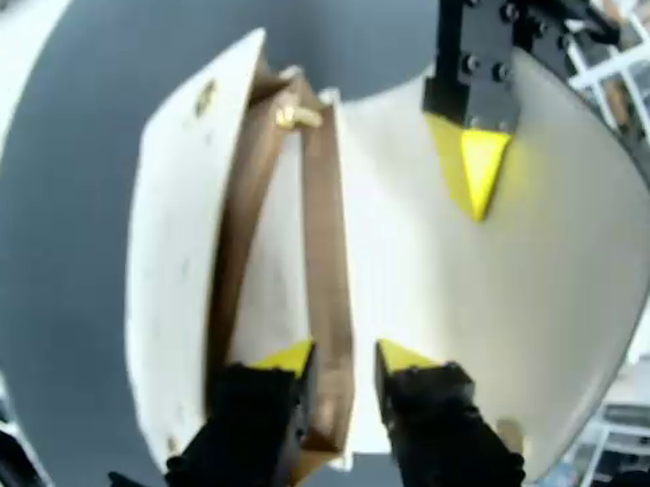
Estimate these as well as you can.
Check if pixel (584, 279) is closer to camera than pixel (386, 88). yes
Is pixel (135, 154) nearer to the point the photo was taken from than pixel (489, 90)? no
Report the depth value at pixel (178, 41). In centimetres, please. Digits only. 22.1
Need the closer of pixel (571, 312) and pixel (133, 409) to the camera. pixel (571, 312)
